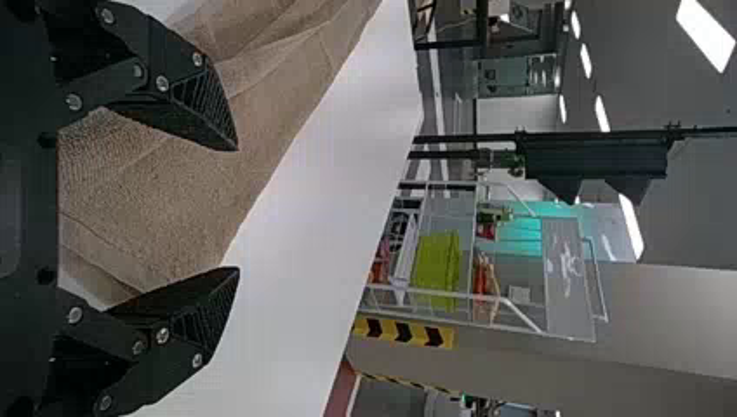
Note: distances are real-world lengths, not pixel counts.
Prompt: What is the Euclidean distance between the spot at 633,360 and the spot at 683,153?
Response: about 2.89 meters

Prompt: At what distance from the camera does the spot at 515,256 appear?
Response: about 2.56 meters

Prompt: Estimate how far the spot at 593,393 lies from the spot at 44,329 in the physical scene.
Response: about 2.74 meters

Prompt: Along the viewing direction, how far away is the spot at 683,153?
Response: about 3.76 meters

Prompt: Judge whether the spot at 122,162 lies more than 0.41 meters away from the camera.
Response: nope

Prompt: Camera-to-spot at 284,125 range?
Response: about 0.41 meters

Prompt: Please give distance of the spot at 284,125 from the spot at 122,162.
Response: about 0.19 meters

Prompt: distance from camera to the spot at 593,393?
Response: about 2.21 meters

